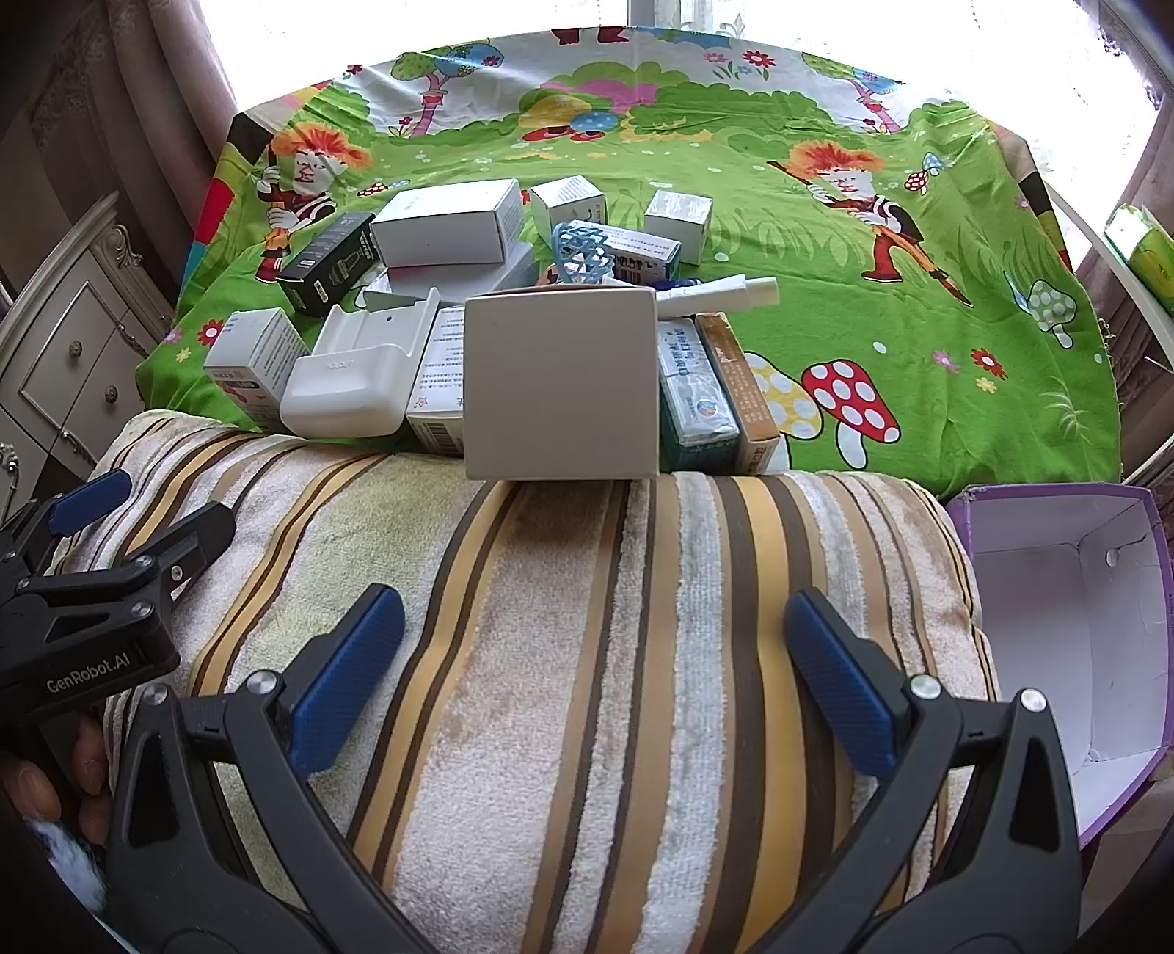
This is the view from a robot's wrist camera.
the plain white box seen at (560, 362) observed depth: 11.3 cm
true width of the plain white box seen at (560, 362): 5.0 cm
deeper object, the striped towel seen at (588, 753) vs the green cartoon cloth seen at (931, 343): the green cartoon cloth
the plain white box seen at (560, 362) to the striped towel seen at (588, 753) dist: 9.0 cm
